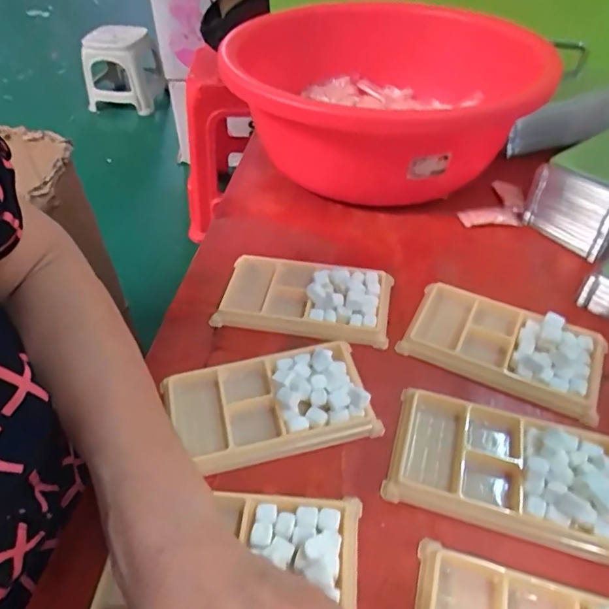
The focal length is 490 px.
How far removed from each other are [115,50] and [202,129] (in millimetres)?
1046

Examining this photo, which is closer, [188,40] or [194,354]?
[194,354]

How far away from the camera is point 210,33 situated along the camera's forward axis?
128.7 cm

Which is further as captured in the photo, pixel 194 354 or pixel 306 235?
pixel 306 235

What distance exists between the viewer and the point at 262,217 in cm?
49.4

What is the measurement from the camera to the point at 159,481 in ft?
0.774

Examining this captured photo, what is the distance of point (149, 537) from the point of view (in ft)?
0.706

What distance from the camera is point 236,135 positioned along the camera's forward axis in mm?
1710

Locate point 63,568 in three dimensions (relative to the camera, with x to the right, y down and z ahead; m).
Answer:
(-0.137, 0.150, 0.279)

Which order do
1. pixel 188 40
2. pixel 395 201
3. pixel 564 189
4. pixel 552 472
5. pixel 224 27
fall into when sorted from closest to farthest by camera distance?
pixel 552 472 < pixel 564 189 < pixel 395 201 < pixel 224 27 < pixel 188 40

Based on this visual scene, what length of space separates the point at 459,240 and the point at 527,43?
219 millimetres

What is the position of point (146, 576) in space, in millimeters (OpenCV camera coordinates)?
(-66, 114, 206)

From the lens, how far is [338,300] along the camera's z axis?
0.384m

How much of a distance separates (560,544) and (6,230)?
0.342 metres

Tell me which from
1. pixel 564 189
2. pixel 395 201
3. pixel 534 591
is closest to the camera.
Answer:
pixel 534 591

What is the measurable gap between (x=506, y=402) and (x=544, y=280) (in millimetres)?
134

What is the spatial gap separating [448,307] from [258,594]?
0.260 meters

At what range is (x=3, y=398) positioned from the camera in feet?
0.749

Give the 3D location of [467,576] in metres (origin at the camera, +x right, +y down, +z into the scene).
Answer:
(0.086, 0.144, 0.259)

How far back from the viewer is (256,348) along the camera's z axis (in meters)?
0.378

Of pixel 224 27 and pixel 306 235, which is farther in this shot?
pixel 224 27

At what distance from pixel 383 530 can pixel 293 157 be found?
0.336 m

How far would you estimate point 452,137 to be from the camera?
1.254 feet
